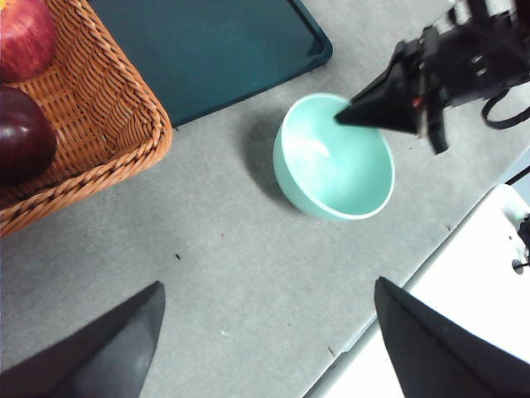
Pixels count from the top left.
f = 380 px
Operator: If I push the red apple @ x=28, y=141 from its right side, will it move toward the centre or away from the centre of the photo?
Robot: away from the centre
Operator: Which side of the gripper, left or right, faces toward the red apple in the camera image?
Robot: left
